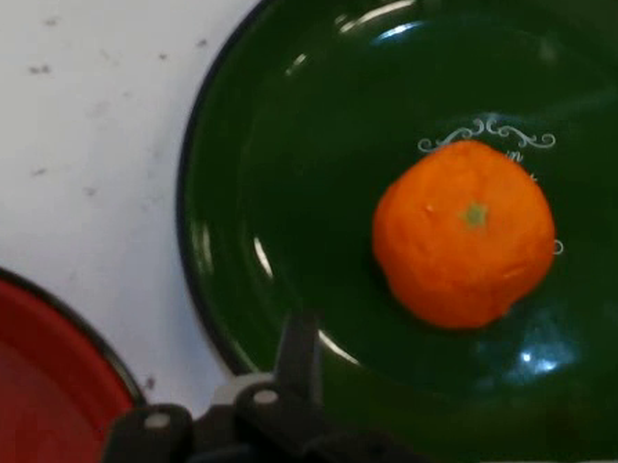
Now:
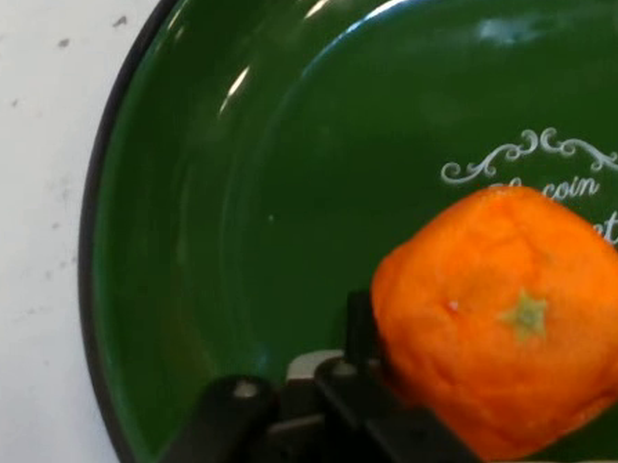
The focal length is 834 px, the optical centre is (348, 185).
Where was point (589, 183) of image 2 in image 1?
[516, 154]
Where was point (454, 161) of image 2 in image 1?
[427, 137]
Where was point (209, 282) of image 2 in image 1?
[258, 210]
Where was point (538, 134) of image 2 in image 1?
[484, 122]
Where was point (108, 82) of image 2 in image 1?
[193, 82]
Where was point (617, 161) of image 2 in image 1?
[536, 141]
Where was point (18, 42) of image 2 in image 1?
[132, 54]
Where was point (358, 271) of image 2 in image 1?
[359, 207]
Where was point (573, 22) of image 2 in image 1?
[512, 51]
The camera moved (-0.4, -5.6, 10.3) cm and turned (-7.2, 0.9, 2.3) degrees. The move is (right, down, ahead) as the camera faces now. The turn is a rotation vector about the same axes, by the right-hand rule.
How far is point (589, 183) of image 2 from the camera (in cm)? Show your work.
Same point in image 1: (516, 154)
Lens distortion: small
With the camera's turn undone = (516, 154) rotated by (7.2, -0.9, -2.3) degrees = (501, 42)
Shift in y = 42 - 183 = -141 px
Pixels from centre = 42 - 185 = -143 px
Depth = (focal length · move down - pixels from centre · move ahead) / shift = (834 · (-5.6) - (-143) · 10.3) / (-141) = (-4670.4 - (-1472.9)) / (-141) = -3197.5 / (-141) = 22.7 cm
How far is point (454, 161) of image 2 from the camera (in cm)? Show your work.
Same point in image 1: (427, 137)
Lens distortion: small
With the camera's turn undone = (427, 137) rotated by (7.2, -0.9, -2.3) degrees = (411, 28)
Shift in y = 28 - 161 = -133 px
Pixels from centre = 28 - 185 = -157 px
Depth = (focal length · move down - pixels from centre · move ahead) / shift = (834 · (-5.6) - (-157) · 10.3) / (-133) = (-4670.4 - (-1617.1)) / (-133) = -3053.3 / (-133) = 23.0 cm
